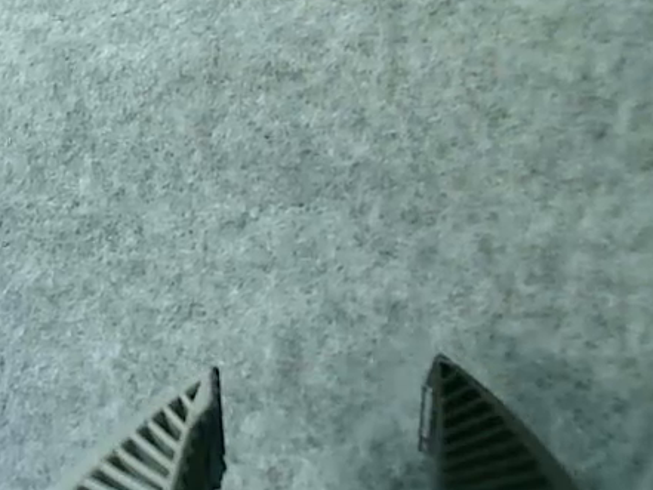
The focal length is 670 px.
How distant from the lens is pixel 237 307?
16.8cm

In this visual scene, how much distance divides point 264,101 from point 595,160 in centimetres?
8.7

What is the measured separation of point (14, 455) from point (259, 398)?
7.4cm

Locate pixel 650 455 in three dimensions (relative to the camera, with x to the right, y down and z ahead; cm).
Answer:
(6.1, 4.0, 12.7)

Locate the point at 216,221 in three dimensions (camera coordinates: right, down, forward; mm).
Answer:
(-29, -6, 179)

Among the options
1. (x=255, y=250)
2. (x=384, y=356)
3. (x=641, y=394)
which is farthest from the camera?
(x=255, y=250)

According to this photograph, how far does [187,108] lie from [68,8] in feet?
0.234

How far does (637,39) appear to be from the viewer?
0.159 metres

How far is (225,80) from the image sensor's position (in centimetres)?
19.5

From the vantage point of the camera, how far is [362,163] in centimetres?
17.0

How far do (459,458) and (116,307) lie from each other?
0.114 m

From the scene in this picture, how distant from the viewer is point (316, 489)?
0.145 metres

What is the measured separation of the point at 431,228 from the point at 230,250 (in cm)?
5.3

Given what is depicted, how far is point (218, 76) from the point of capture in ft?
0.645

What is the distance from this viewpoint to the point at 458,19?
6.95 inches

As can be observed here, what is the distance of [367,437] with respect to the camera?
14.6 cm

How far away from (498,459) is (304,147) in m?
0.103

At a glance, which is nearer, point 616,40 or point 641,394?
point 641,394

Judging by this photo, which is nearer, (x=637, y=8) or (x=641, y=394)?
(x=641, y=394)

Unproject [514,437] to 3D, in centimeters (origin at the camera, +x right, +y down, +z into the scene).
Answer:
(2.8, 2.9, 10.1)

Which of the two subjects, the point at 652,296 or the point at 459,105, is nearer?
the point at 652,296

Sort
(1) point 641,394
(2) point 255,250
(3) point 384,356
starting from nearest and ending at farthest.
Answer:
1. (1) point 641,394
2. (3) point 384,356
3. (2) point 255,250

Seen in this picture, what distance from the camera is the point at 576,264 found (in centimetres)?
14.4
